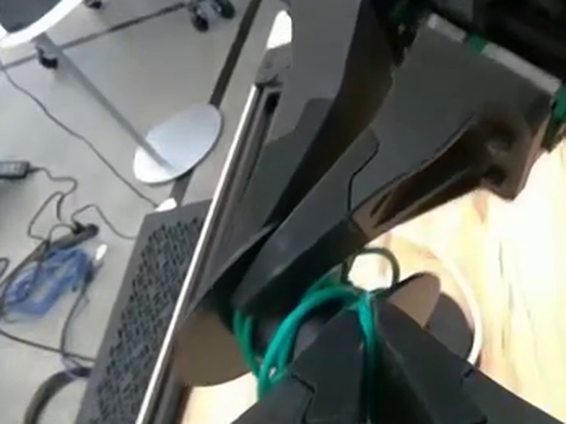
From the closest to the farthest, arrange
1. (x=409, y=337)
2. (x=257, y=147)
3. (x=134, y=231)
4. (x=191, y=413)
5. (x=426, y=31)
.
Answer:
(x=409, y=337) < (x=426, y=31) < (x=191, y=413) < (x=257, y=147) < (x=134, y=231)

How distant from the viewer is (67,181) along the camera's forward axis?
7.460 feet

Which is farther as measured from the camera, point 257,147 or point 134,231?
point 134,231

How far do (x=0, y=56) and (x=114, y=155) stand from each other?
1.809 meters

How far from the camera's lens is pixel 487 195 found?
379 millimetres

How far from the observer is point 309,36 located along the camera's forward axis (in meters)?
0.129

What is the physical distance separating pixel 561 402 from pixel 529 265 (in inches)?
3.55

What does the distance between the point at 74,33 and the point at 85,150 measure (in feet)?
4.229

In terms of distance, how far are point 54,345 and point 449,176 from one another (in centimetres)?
179.0

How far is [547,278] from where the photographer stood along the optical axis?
32.1 centimetres

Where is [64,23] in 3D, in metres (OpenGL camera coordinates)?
(-1.373, 1.187, -3.470)

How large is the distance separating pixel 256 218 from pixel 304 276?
0.78 inches

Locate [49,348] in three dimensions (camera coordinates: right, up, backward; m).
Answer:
(-0.736, -0.434, -1.699)

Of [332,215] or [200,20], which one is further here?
[200,20]

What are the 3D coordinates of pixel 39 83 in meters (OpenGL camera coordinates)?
(-1.350, 0.714, -3.065)

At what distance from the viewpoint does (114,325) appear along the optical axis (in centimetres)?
76.5

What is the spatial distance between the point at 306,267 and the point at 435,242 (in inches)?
10.41

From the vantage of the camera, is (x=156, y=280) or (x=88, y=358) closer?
(x=156, y=280)

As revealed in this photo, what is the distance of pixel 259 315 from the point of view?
141 mm

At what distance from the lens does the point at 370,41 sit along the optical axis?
0.415ft

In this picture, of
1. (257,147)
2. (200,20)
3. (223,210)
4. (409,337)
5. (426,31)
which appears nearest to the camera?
(409,337)

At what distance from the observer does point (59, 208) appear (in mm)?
2171

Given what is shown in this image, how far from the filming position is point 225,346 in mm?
153
